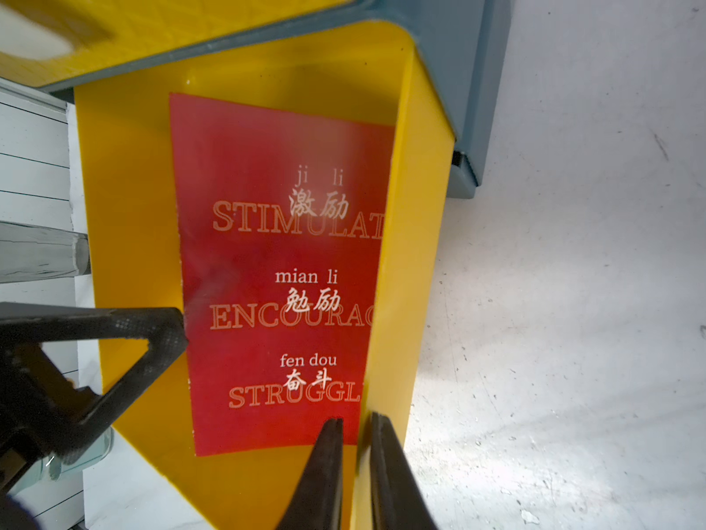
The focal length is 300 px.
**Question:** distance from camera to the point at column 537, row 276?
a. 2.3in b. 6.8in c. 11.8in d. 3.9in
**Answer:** b

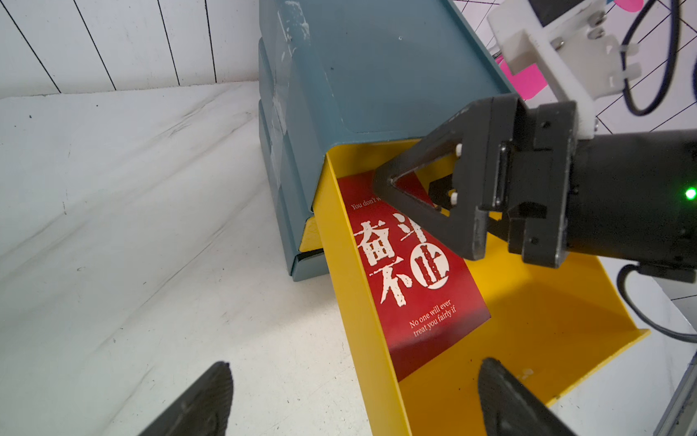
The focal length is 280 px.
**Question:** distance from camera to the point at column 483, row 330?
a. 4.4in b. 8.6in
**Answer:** b

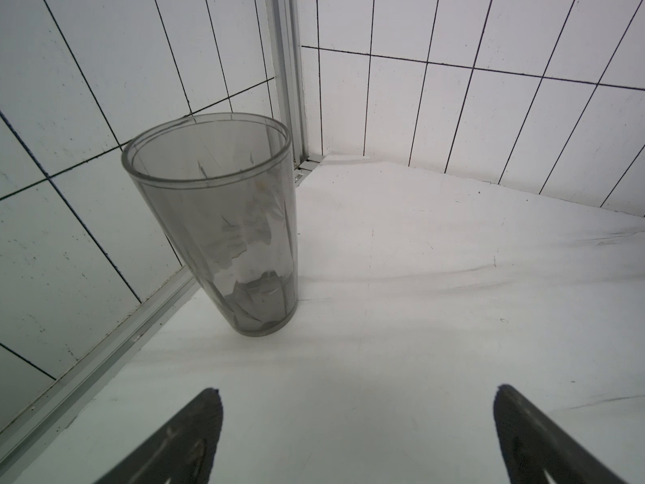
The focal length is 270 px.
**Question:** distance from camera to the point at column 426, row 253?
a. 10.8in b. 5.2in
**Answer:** a

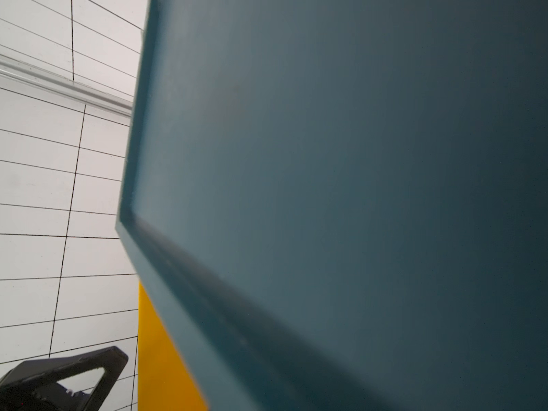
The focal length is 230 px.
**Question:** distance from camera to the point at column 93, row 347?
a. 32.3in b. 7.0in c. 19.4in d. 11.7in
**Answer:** c

